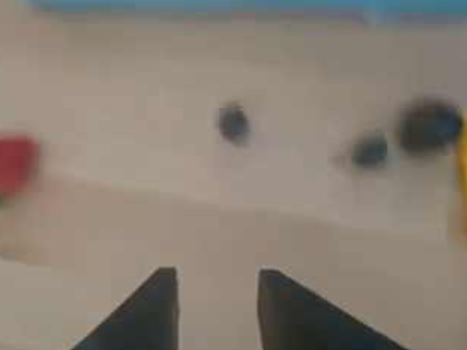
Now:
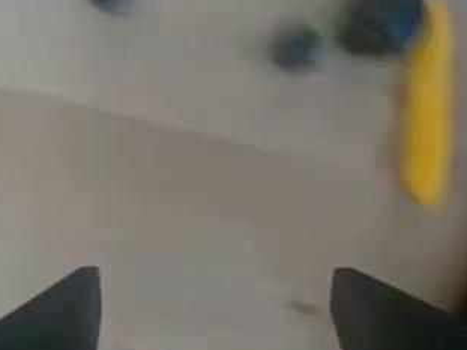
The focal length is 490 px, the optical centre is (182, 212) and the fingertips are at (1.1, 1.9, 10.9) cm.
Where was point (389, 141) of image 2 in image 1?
[459, 219]
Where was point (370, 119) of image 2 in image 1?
[438, 201]
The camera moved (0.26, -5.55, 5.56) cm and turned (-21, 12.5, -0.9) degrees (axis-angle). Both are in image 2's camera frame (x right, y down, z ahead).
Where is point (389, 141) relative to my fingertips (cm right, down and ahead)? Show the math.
Match in image 1: (459, 219)
Lens distortion: small
Corrected for the turn = (459, 219) rotated by (21, -12.5, 0.9) degrees = (344, 43)
Disparity in y = 43 - 141 = -98 px
Pixels from centre = 43 - 212 = -169 px
Depth = (focal length * move down - pixels from centre * move ahead) / disparity = (490 * (-5.55) - (-169) * 5.56) / (-98) = (-2719.5 - (-939.64)) / (-98) = -1779.86 / (-98) = 18.2 cm
Right of the camera = (x - centre x) * depth / focal length = (389 - 182) * 18.2 / 490 = 7.7 cm
Down from the camera = (y - centre y) * depth / focal length = (141 - 212) * 18.2 / 490 = -2.6 cm
Offset = (right, down, depth) - fingertips = (7.7, -2.6, 18.2) - (1.1, 1.9, 10.9) = (6.6, -4.5, 7.3) cm
Between the fingers? no
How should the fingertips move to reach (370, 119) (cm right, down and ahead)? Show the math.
Match in image 1: (438, 201)
Lens distortion: small
Corrected for the turn = (438, 201) rotated by (21, -12.5, 0.9) degrees = (328, 23)
Disparity in y = 23 - 119 = -96 px
Pixels from centre = 23 - 212 = -189 px
Depth = (focal length * move down - pixels from centre * move ahead) / disparity = (490 * (-5.55) - (-189) * 5.56) / (-96) = (-2719.5 - (-1050.84)) / (-96) = -1668.66 / (-96) = 17.4 cm
Right of the camera = (x - centre x) * depth / focal length = (370 - 182) * 17.4 / 490 = 6.7 cm
Down from the camera = (y - centre y) * depth / focal length = (119 - 212) * 17.4 / 490 = -3.3 cm
Offset = (right, down, depth) - fingertips = (6.7, -3.3, 17.4) - (1.1, 1.9, 10.9) = (5.6, -5.2, 6.5) cm
Between the fingers? no
